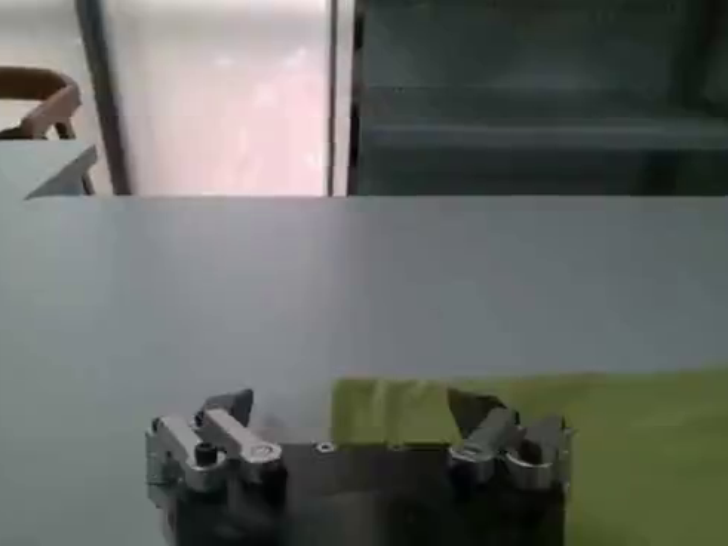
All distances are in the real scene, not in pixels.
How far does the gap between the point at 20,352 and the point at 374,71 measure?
46.52 inches

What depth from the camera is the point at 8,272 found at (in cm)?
32.6

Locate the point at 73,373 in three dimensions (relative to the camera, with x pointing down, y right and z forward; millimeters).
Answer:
(53, -153, 243)

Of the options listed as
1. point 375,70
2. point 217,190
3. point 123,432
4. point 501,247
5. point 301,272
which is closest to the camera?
point 123,432

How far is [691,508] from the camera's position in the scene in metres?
0.20

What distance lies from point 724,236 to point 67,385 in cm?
50.8

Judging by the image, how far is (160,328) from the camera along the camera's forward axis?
0.920 feet

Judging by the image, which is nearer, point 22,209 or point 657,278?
point 657,278

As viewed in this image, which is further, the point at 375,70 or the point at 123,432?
the point at 375,70

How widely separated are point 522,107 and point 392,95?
0.31 m

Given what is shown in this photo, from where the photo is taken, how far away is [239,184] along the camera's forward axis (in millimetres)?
1594

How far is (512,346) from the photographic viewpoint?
0.29 metres

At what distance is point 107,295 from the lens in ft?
1.01

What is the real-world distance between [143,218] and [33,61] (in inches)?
54.41

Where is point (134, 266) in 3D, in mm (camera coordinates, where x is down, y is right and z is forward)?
(-5, -167, 342)

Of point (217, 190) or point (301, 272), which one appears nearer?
point (301, 272)

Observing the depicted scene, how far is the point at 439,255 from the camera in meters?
0.38

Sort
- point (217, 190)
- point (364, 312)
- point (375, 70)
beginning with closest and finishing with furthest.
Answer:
1. point (364, 312)
2. point (375, 70)
3. point (217, 190)

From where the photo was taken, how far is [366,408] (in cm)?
23.7

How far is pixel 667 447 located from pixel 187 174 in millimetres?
1574

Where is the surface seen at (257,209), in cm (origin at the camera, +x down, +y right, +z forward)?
(-5.7, -9.8, 44.2)

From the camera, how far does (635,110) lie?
121.2cm

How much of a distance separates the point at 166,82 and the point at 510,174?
1.05 m
